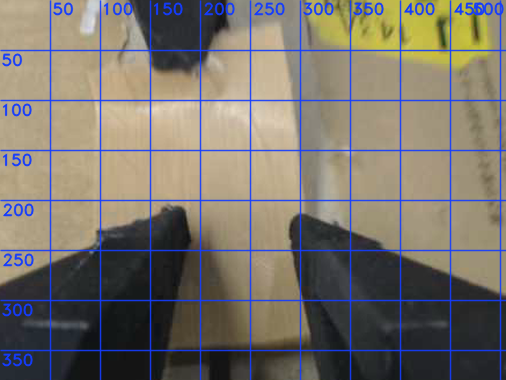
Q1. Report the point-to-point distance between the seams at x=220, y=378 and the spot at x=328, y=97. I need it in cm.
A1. 8.4

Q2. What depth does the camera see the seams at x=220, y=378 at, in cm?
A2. 16.1

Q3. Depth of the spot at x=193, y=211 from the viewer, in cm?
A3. 17.4

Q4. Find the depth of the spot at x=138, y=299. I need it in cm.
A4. 11.3

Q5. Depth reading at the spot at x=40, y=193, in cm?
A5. 17.8

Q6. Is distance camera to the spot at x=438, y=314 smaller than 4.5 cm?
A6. no

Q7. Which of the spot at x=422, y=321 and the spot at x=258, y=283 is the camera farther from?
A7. spot at x=258, y=283

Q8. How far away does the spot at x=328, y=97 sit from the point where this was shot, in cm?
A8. 20.7

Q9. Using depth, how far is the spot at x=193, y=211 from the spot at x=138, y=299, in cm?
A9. 6.2

